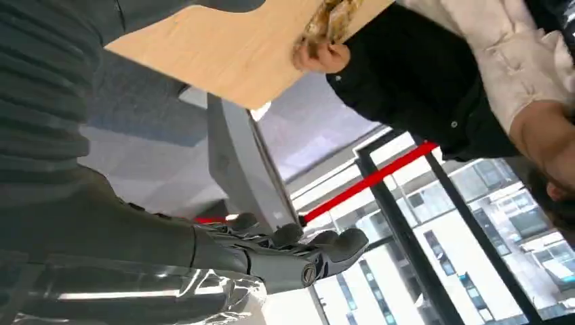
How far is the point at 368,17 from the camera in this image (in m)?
0.59

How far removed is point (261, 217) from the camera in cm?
132.8

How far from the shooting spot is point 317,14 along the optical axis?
1.727 feet

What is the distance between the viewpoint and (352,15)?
54.4 centimetres

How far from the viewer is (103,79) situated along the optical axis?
1.37 m

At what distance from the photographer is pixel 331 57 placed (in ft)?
1.86

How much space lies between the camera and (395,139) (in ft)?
12.23

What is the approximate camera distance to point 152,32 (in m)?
0.43

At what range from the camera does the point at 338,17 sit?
528mm
